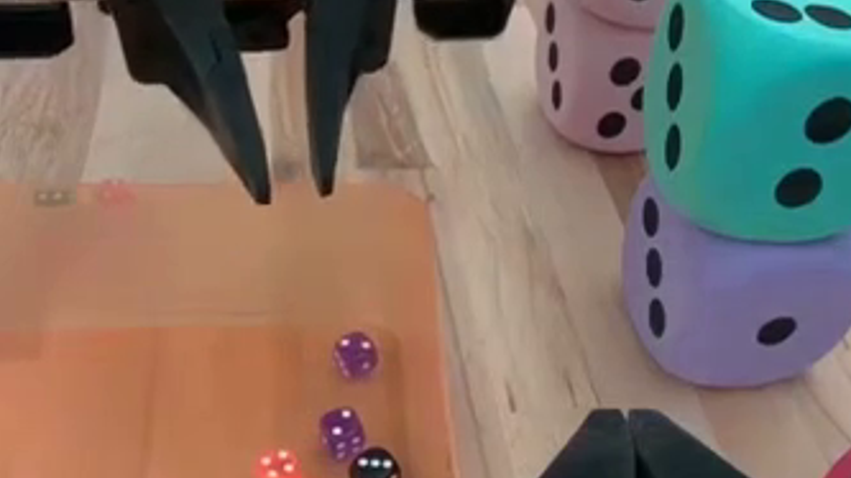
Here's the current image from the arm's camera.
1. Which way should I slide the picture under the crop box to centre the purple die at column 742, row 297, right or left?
left
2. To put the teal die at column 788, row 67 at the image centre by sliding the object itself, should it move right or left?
left
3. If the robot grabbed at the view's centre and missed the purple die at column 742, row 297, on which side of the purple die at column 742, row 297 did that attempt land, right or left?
left
